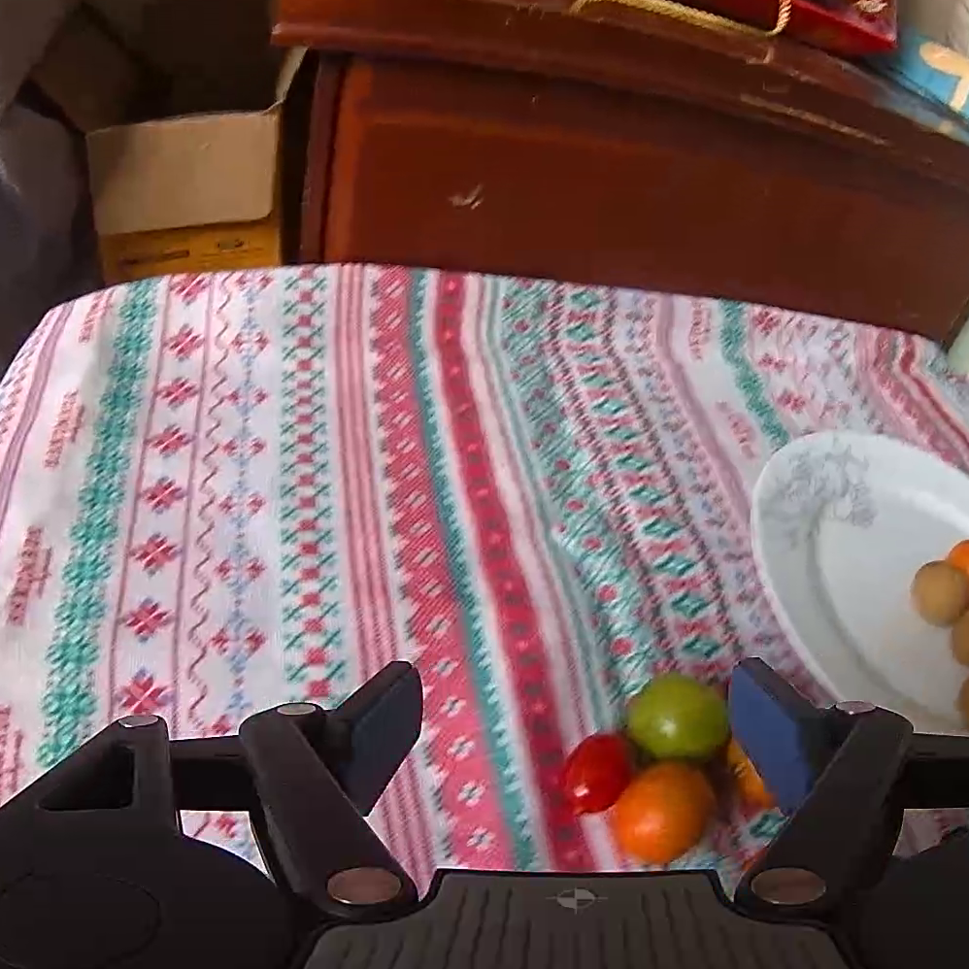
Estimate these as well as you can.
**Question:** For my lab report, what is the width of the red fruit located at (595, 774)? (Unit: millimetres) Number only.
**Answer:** 20

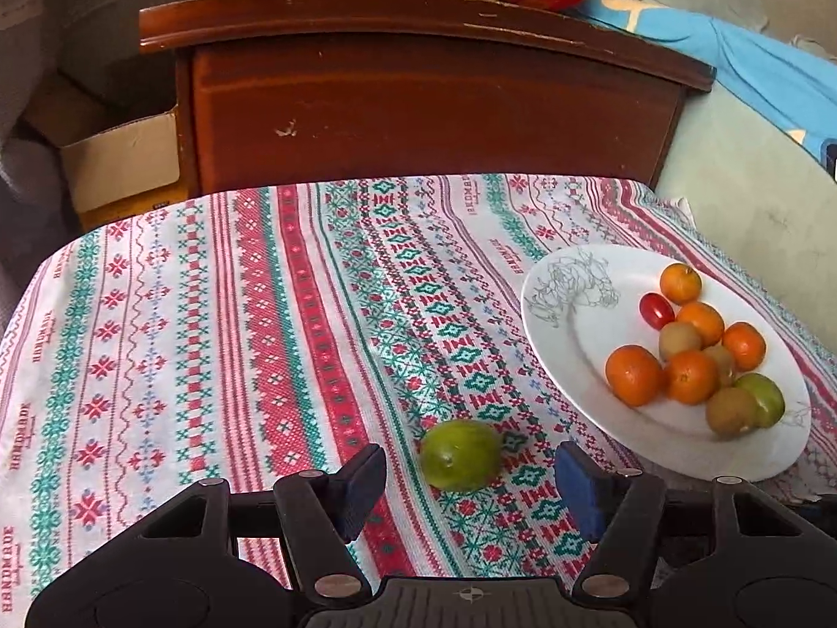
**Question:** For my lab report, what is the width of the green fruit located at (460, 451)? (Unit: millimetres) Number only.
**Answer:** 32

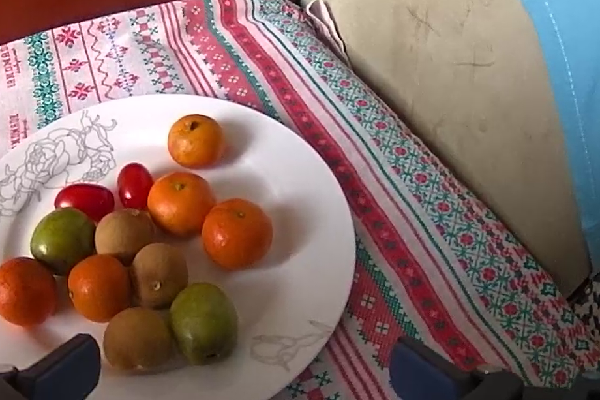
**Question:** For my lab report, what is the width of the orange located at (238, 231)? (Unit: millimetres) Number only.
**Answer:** 32

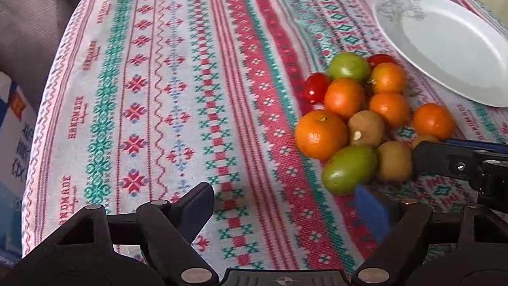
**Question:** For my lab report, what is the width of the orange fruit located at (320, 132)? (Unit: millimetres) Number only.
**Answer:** 32

